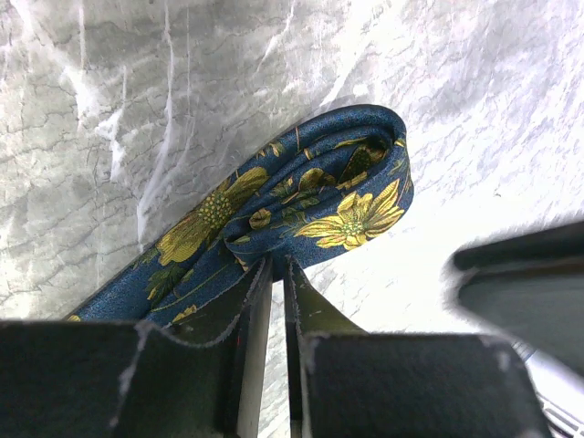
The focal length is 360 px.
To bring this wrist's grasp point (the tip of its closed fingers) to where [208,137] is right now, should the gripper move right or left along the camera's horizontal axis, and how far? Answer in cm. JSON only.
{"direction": "left", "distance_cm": 2.4}

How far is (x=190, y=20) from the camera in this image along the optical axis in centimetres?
11.1

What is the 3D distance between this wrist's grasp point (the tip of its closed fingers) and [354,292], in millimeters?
84

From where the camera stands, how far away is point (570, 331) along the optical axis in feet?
0.273

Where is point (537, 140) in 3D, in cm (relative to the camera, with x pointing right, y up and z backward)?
(20.0, 6.5, -28.7)

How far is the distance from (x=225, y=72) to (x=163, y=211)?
0.054 m

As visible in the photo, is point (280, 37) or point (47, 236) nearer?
point (47, 236)

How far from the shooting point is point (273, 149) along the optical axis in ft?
0.465

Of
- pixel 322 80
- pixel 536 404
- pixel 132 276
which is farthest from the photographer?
pixel 322 80

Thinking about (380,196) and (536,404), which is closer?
(536,404)

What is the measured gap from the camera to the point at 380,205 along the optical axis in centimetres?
13.5

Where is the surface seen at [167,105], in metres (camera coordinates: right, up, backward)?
(-0.040, 0.038, -0.116)

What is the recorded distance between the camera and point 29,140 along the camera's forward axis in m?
0.099

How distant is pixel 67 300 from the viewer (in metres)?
0.121

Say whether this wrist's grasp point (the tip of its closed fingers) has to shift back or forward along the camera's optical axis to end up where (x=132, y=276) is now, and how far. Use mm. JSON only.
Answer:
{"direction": "back", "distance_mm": 24}

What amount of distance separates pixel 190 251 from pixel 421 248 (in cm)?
16.6

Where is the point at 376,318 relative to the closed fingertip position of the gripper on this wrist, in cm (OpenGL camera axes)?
(6.4, -4.8, -9.2)

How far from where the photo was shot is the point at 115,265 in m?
0.126

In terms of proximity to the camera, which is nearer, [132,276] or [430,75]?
[132,276]

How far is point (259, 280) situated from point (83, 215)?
60 mm

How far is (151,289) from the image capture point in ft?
0.422

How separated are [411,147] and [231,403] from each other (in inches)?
6.54

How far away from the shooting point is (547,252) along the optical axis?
0.102 meters

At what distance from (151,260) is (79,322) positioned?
0.097 metres

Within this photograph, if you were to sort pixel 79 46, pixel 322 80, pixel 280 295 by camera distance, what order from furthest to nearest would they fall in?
pixel 280 295 → pixel 322 80 → pixel 79 46

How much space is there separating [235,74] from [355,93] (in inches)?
2.35

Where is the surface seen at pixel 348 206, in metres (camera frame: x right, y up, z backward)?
(0.021, 0.005, -0.130)
